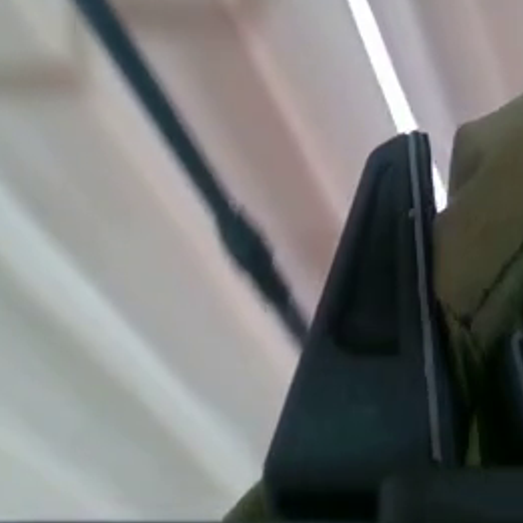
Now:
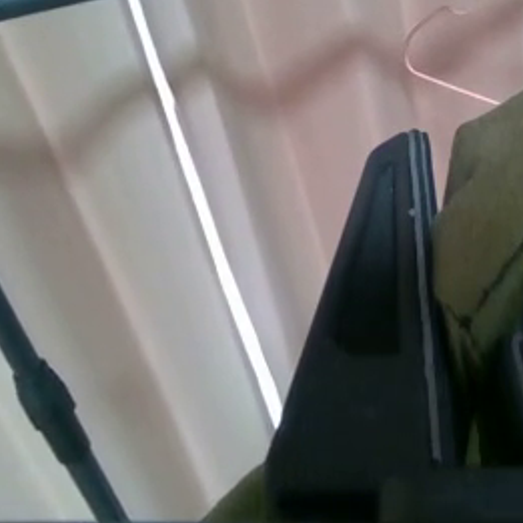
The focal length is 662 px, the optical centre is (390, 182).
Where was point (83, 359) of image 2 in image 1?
[276, 215]
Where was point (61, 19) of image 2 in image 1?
out of view
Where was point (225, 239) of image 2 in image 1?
[404, 87]
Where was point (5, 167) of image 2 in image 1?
[185, 25]
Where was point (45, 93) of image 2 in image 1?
out of view
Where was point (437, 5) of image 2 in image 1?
out of view
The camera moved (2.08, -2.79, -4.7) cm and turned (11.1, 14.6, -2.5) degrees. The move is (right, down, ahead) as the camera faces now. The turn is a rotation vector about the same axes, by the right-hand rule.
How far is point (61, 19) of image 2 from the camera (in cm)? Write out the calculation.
In image 1: out of view, so can't triangulate
Depth ≈ 55.2 cm
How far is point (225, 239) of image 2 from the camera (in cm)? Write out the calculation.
In image 1: (404, 87)
Lens distortion: small
Corrected for the turn = (404, 87) rotated by (-11.1, -14.6, 2.5) degrees = (234, 213)
Parallax in y = 213 - 239 = -26 px
Pixels from centre = 213 - 182 = 31 px
Depth = (focal length * move down - pixels from centre * move ahead) / parallax = (662 * (-2.79) - 31 * (-4.7)) / (-26) = (-1846.98 - (-145.7)) / (-26) = -1701.28 / (-26) = 65.4 cm
